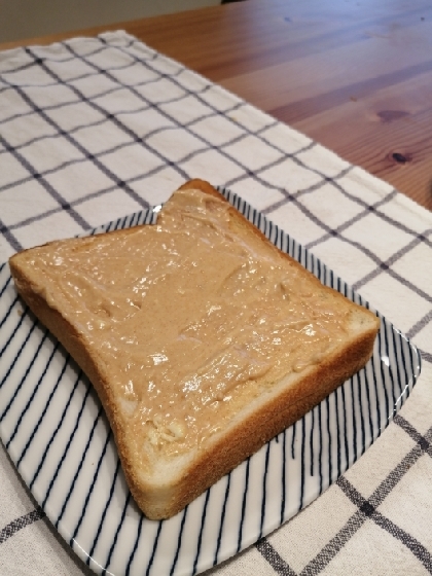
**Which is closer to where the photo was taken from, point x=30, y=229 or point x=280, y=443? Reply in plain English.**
Should be point x=280, y=443.

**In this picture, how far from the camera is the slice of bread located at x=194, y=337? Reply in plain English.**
The depth is 0.294 metres.

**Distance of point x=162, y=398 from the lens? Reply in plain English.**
It's about 0.277 metres away.

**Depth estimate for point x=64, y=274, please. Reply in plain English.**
Close to 0.316 metres.

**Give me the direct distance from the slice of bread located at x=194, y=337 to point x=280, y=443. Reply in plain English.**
Roughly 0.051 metres.

